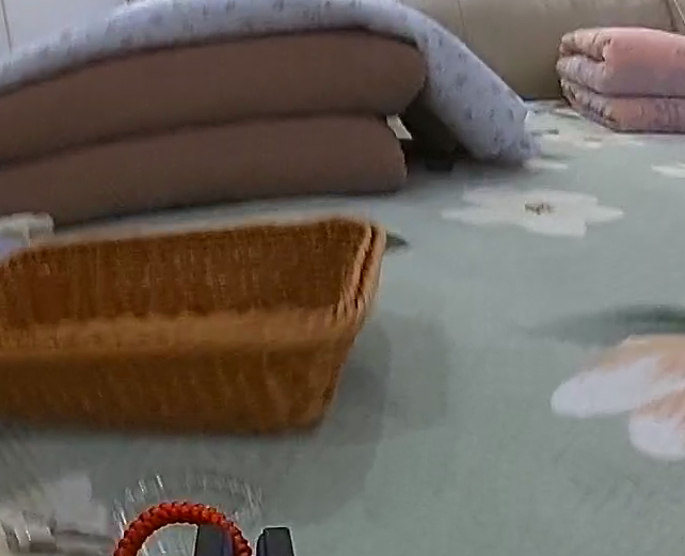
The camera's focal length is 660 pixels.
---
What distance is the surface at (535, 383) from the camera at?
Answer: Around 34 cm.
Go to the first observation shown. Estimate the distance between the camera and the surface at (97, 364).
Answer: Close to 29 cm.
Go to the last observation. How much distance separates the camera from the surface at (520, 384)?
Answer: About 34 cm.
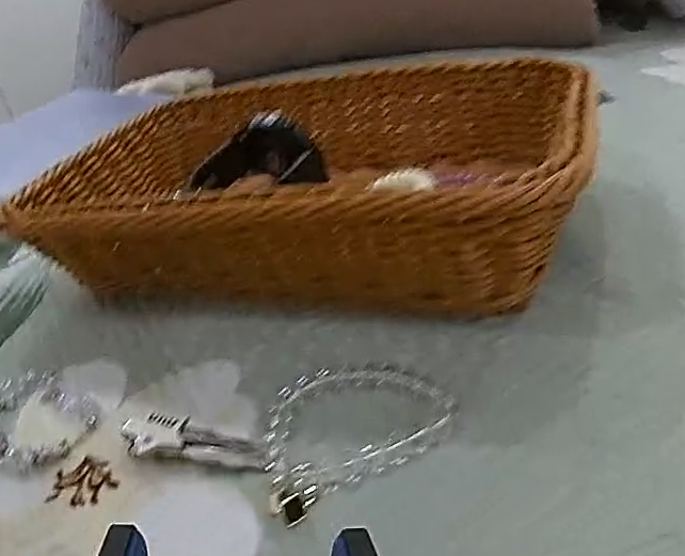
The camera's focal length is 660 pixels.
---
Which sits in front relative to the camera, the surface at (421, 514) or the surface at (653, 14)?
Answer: The surface at (421, 514) is closer to the camera.
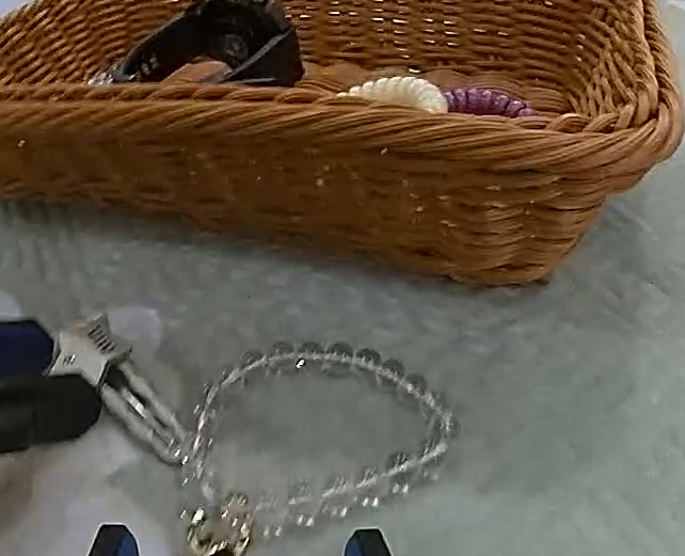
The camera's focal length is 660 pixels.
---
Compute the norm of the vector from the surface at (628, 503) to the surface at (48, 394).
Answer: Around 14 cm, point to point.
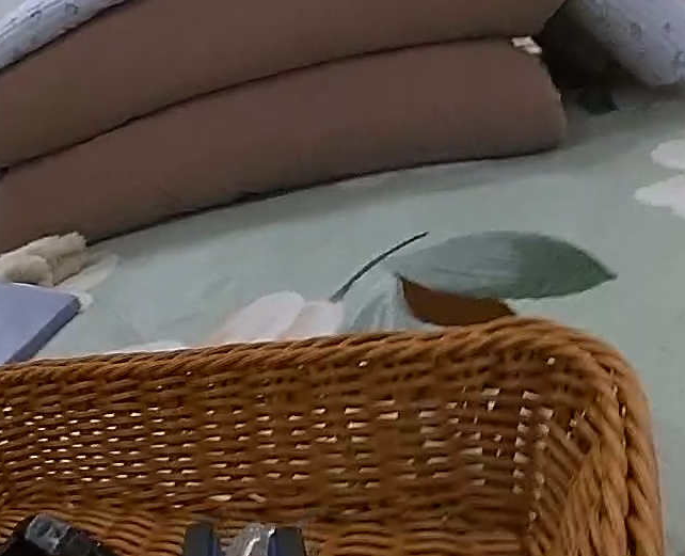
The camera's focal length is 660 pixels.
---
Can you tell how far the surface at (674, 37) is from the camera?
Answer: Its depth is about 53 cm.
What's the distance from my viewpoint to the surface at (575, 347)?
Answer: 18 cm from the camera.
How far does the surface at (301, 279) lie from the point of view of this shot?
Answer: 43 cm.
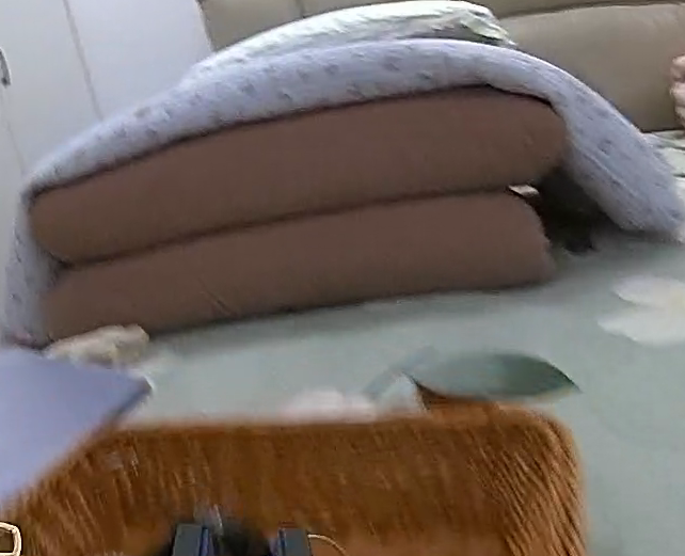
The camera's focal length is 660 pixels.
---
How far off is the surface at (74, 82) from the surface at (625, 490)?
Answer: About 209 cm, straight-line.
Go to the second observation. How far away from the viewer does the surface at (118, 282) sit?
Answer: Maybe 32 cm.
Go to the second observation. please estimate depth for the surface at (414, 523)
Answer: 17 cm, roughly.
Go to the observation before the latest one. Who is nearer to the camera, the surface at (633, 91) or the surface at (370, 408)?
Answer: The surface at (370, 408), by the look of it.
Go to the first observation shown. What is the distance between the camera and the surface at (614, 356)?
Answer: About 36 cm from the camera.
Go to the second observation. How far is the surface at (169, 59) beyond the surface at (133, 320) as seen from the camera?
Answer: Looks like 49 cm.
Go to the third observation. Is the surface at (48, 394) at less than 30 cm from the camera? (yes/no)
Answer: yes
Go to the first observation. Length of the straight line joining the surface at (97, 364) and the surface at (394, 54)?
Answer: Estimated: 63 cm.
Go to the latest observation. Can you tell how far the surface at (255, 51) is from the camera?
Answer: It's about 124 cm away.
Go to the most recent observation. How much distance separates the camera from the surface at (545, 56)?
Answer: Looks like 158 cm.
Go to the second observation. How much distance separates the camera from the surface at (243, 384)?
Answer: Looks like 25 cm.
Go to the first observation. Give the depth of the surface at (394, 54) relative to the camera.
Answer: Close to 80 cm.
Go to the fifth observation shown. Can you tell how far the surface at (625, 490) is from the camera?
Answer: I'd say 33 cm.
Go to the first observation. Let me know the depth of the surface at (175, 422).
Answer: About 32 cm from the camera.
